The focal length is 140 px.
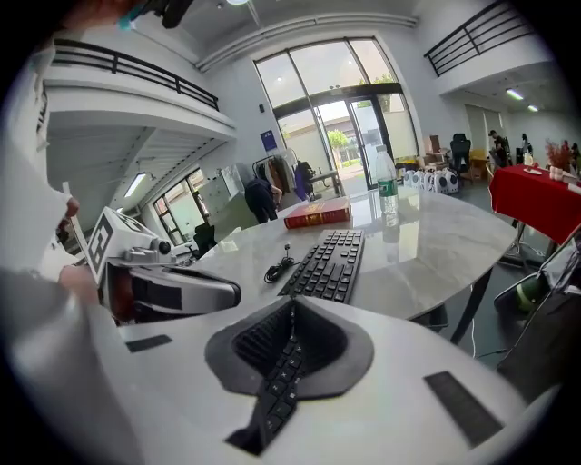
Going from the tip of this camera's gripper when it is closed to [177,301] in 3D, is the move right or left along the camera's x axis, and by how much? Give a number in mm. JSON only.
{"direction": "left", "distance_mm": 87}

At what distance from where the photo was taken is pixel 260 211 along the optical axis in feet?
6.773

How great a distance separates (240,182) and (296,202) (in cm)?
139.2

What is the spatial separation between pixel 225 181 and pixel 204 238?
135.8 cm

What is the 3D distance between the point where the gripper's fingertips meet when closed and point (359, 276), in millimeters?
196

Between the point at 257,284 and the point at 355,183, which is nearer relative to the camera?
the point at 257,284

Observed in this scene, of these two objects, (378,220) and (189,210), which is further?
(189,210)

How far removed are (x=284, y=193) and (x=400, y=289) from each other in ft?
9.597

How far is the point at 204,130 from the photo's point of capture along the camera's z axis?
78.20 inches

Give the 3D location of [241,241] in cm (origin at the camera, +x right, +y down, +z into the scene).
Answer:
(-26.7, 6.9, 68.9)

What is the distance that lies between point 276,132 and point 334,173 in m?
1.640

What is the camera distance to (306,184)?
2.852 m

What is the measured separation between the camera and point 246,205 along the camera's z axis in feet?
9.360

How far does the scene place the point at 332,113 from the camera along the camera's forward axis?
2.691m

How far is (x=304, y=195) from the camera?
9.481 ft

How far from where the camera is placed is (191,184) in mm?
3539

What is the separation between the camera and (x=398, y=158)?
2.741 metres

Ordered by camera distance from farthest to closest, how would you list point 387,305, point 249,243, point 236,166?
1. point 236,166
2. point 249,243
3. point 387,305

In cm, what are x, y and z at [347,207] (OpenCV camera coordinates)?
(19.5, -7.2, 46.6)

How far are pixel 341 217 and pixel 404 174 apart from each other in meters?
3.405

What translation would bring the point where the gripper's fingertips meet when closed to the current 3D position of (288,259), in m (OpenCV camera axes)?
(-0.004, 0.030, 0.252)

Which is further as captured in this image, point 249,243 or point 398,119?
point 398,119

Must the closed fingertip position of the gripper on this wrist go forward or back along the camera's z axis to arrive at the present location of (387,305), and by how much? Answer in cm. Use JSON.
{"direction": "forward", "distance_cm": 6.2}

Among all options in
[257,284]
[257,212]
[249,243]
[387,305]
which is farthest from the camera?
[257,212]

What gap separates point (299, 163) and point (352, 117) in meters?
1.831

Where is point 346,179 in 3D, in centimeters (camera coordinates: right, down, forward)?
(137.2, -123.4, 326.2)

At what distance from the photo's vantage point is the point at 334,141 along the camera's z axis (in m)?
2.969
